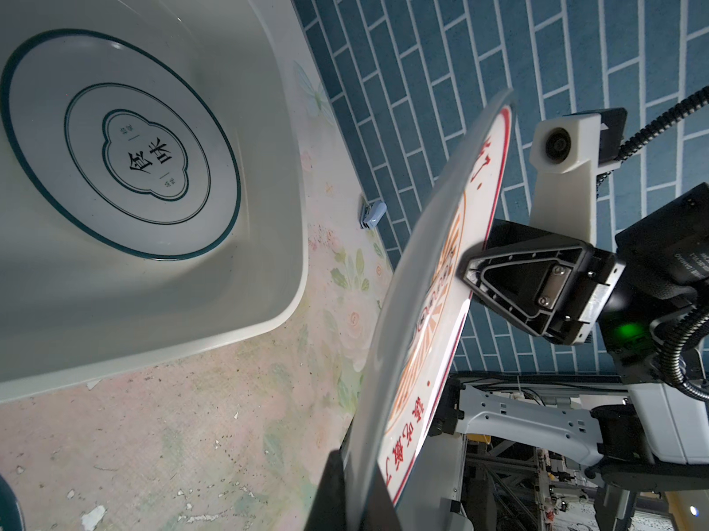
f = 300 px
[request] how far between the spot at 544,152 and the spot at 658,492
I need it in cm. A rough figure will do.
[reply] about 43 centimetres
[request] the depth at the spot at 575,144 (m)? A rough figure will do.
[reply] about 0.19 metres
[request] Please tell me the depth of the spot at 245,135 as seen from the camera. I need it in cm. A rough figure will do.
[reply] about 36 centimetres
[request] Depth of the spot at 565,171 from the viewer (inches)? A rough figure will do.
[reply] about 8 inches
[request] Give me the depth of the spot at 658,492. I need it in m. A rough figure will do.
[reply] about 0.35 metres
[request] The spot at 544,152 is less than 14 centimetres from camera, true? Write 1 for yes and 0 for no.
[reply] 0
